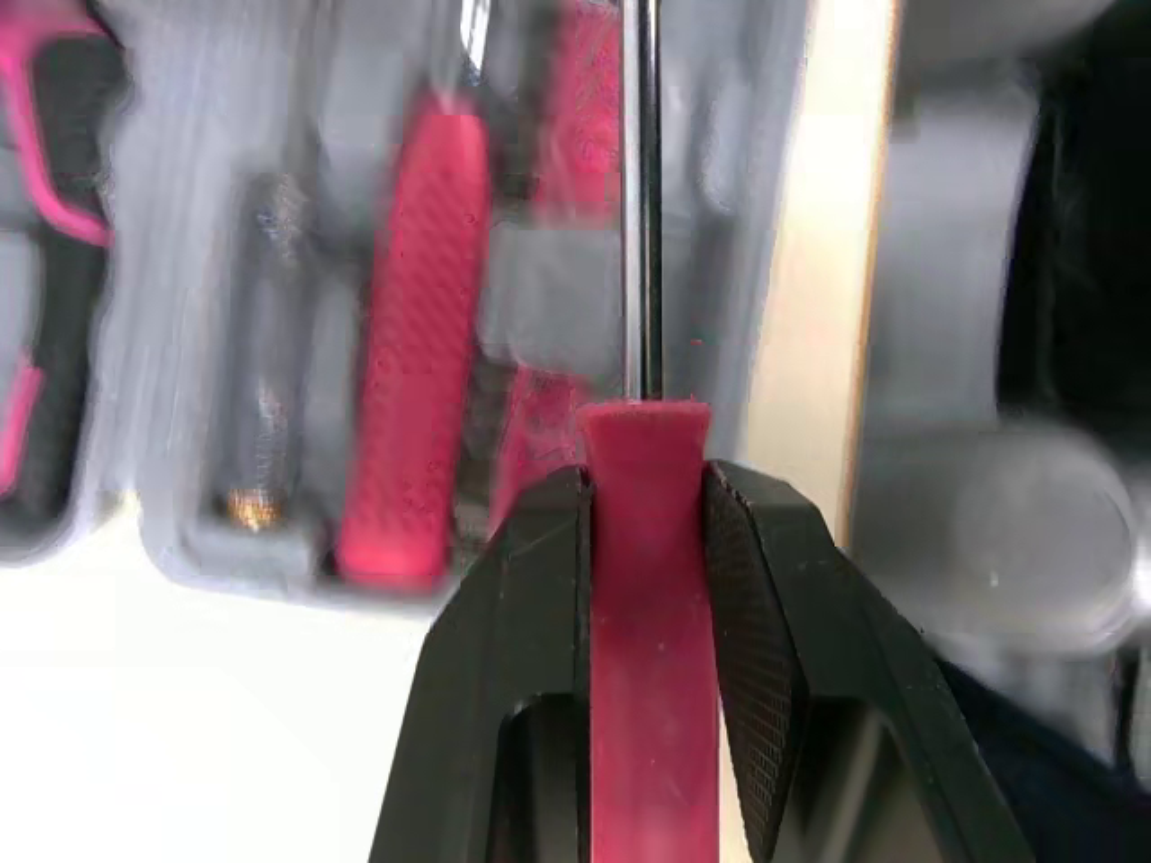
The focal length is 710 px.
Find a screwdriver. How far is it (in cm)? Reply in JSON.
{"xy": [274, 274], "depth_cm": 14.5}
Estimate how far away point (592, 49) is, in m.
0.151
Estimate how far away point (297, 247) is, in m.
0.147
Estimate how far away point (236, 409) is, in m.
0.143
